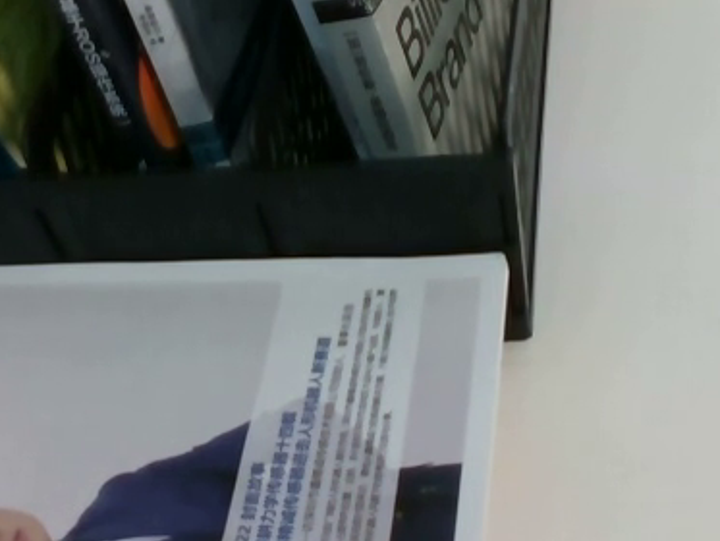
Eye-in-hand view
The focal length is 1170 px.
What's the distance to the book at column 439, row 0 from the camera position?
From the lens, the book at column 439, row 0 is about 17.0 inches away.
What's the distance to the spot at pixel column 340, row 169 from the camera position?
From the lens, the spot at pixel column 340, row 169 is about 14.7 inches away.
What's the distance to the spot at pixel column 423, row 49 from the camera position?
From the lens, the spot at pixel column 423, row 49 is about 16.5 inches away.
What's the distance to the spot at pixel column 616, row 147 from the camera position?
From the lens, the spot at pixel column 616, row 147 is about 19.4 inches away.
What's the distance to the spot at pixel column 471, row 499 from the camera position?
From the lens, the spot at pixel column 471, row 499 is about 13.4 inches away.
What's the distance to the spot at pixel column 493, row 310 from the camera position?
From the lens, the spot at pixel column 493, row 310 is about 15.0 inches away.
